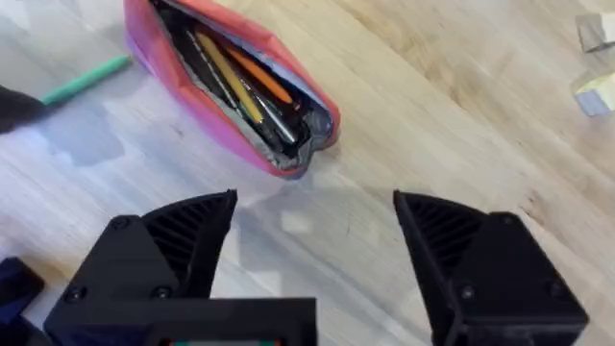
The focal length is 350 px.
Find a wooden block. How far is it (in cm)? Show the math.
Pixel: (594, 95)
Edge pixels: (595, 79), (595, 114)
Size in the image = 114 - 79 = 35 px
True size ≈ 3.8 cm
Distance = focal length * true size / size in the image = 350 * 3.8 / 35 = 38.0 cm
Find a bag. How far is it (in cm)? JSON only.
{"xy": [263, 110], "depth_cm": 33.2}
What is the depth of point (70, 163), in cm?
35.7
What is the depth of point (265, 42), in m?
0.293
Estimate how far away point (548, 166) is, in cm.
39.2
